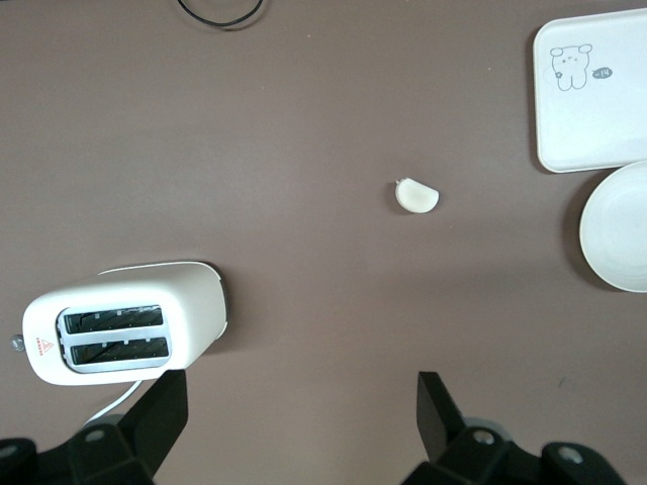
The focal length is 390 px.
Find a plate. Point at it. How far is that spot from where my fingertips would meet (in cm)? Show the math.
Where the fingertips would meet: at (302, 394), depth ≈ 16.4 cm
Plate: at (614, 216), depth ≈ 60.0 cm
Ahead = object depth - fingertip depth = 60.0 - 16.4 = 43.6 cm
Right of the fingertips ≈ 45.5 cm
Down from the fingertips ≈ -10.9 cm
Total distance = √(ahead² + right² + down²) = √(43.6² + 45.5² + (-10.9)²) = 64.0 cm
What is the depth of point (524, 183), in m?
0.61
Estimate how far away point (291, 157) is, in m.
0.62
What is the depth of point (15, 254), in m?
0.65
